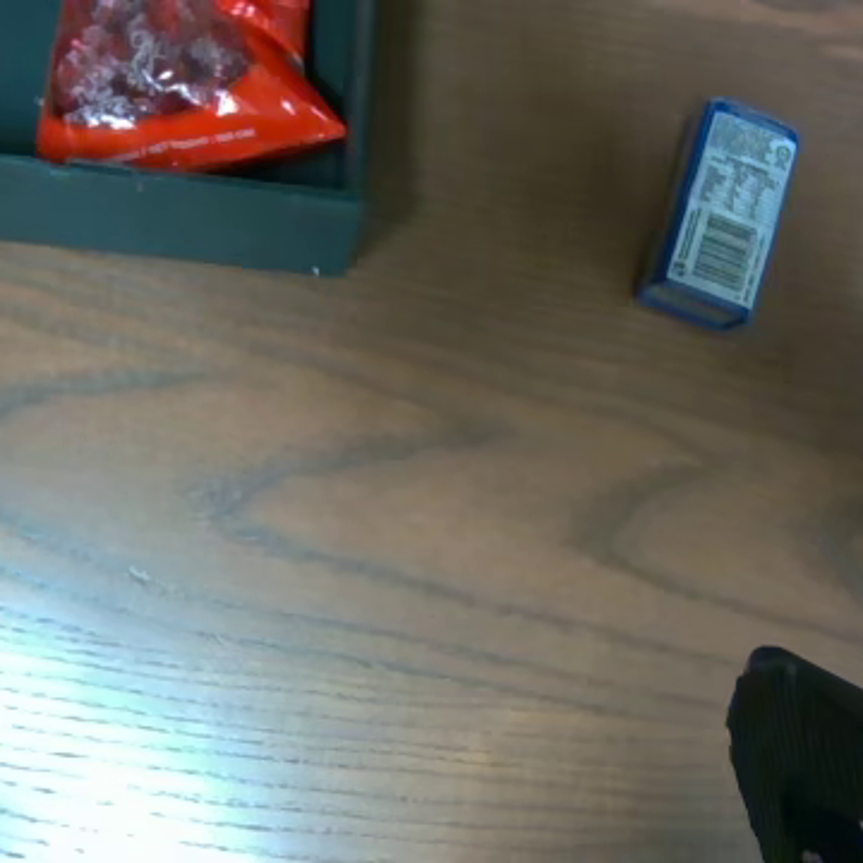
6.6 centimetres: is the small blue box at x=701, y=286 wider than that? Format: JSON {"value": false}
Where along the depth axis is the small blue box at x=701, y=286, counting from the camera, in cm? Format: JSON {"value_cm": 27.9}
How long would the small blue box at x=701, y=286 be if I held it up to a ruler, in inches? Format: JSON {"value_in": 3.1}
